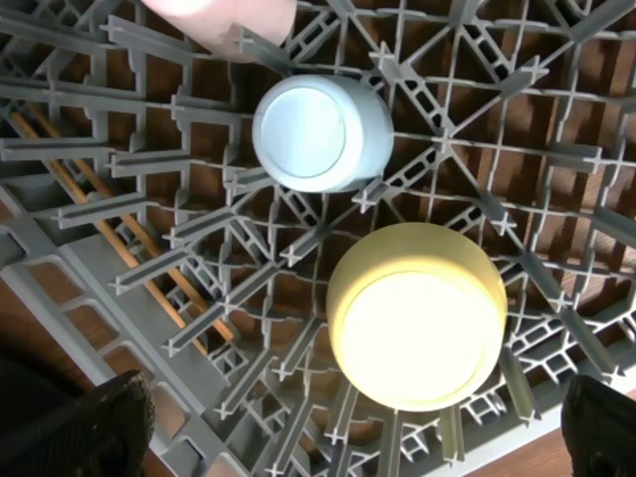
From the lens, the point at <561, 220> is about 29.1 cm away.
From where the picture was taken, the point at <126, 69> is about 33.9 cm away.
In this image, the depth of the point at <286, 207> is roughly 32.7 cm.
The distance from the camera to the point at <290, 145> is 21.7 cm.
